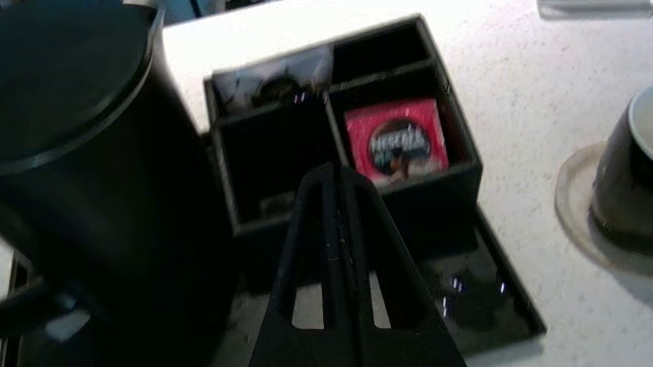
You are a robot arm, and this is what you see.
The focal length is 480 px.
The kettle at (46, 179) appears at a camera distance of 0.205 metres.
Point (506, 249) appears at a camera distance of 0.355 metres.
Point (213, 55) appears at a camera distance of 0.508 metres.
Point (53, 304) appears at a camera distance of 0.288 metres.
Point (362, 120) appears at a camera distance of 0.351 metres.
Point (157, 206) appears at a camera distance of 0.259 metres.
